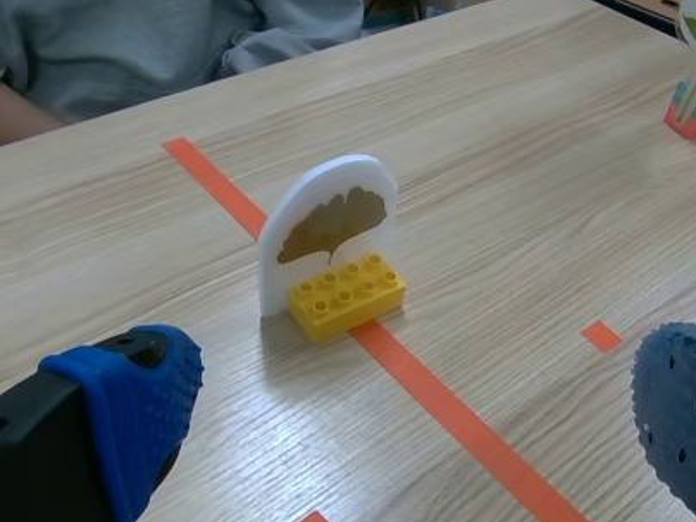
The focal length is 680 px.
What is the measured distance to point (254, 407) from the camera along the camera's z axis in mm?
358

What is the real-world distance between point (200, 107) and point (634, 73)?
42.0 cm

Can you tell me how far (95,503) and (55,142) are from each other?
0.49m

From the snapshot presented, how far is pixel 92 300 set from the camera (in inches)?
16.16

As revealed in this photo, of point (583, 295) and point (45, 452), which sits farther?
point (583, 295)

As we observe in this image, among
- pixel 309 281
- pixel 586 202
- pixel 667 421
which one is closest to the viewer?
pixel 667 421

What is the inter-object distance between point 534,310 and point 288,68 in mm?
347

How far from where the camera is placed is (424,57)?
0.67 metres

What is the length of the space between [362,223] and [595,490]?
19.1cm

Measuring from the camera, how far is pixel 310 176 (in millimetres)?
347

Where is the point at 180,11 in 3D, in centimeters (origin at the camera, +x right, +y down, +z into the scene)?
(-16.2, -24.0, 68.1)

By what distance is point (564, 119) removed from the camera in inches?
23.68

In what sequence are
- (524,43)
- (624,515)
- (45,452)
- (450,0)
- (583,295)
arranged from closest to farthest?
(45,452), (624,515), (583,295), (524,43), (450,0)

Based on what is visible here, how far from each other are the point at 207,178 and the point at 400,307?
0.18m

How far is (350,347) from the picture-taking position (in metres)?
0.39

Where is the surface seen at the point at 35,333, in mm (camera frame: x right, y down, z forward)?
(-180, 42, 390)

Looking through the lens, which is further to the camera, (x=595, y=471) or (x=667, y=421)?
(x=595, y=471)

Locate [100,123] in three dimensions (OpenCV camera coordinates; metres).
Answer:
(-0.196, -0.109, 0.554)

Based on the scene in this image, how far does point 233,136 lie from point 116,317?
20.4cm

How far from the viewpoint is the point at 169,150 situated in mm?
531

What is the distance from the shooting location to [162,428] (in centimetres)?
10.8

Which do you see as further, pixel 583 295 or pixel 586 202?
pixel 586 202

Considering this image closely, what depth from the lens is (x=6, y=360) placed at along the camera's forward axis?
1.226 feet
